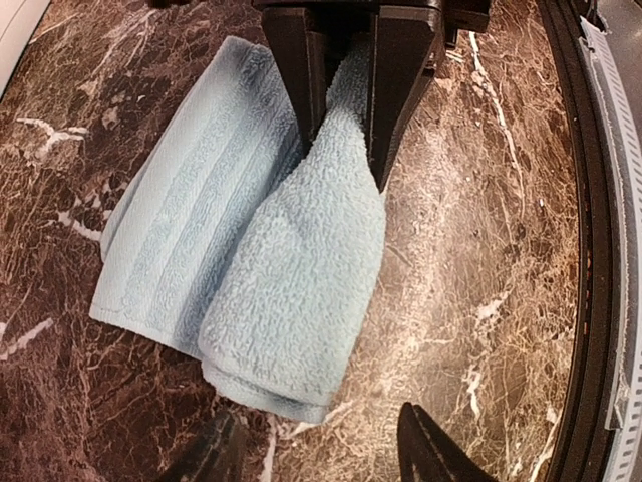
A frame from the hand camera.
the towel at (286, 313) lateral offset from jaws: 11 mm left.
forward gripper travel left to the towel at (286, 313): 28 mm.
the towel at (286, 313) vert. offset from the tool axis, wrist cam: 21 mm up.
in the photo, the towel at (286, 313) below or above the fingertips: Above.
